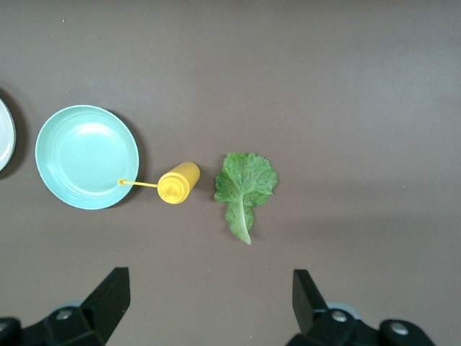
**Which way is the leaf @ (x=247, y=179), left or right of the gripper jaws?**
Right!

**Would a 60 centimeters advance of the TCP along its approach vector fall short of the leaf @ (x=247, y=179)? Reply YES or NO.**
NO

